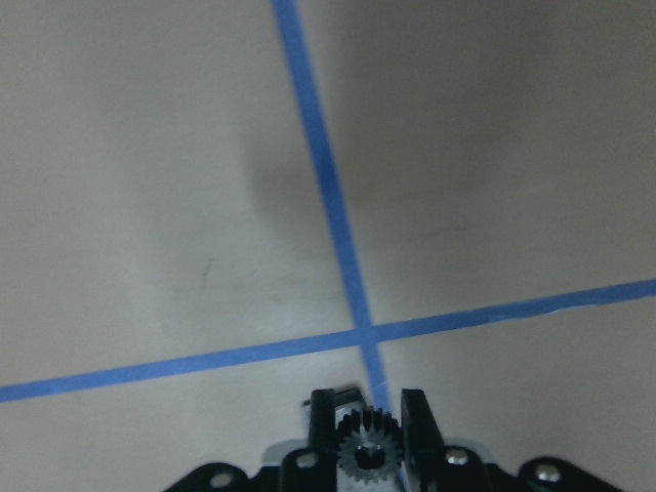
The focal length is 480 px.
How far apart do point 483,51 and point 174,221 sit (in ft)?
0.52

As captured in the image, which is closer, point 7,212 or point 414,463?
point 414,463

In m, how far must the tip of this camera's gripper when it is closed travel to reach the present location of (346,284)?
0.09

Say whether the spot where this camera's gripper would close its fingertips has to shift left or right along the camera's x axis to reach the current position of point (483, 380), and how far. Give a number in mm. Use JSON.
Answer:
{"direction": "right", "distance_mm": 71}

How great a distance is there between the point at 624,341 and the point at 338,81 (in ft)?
0.66

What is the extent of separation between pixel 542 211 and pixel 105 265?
216 millimetres

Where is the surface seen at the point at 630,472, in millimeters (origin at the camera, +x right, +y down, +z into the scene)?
(181, 135, 285)

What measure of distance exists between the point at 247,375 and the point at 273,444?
0.05 m

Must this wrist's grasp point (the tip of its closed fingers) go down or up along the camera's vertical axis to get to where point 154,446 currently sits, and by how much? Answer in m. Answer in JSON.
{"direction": "down", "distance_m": 0.057}

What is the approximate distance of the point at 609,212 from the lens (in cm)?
22.9

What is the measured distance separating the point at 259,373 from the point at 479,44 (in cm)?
19.3

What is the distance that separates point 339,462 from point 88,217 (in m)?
0.17

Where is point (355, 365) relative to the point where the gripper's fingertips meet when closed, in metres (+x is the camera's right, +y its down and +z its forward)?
(0.001, 0.006, 0.096)

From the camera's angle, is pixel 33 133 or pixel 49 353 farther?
pixel 49 353

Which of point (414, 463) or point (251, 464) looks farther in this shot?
point (251, 464)

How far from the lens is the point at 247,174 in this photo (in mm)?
221

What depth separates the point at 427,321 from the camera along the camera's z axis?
24.8 cm

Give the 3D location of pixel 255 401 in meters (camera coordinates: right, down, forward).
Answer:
(-0.042, 0.085, 0.263)

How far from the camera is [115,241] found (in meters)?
0.23

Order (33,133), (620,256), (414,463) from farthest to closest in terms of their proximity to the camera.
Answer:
(620,256), (33,133), (414,463)

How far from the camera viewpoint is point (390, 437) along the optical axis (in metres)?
0.13

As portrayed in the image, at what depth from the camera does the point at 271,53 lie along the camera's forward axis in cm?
20.4

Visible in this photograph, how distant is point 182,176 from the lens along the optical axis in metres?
0.22

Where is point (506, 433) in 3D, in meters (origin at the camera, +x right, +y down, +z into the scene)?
(0.101, 0.106, 0.273)

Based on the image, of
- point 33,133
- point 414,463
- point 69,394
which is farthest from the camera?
point 69,394

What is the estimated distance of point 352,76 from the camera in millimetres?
207

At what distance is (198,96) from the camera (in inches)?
8.25
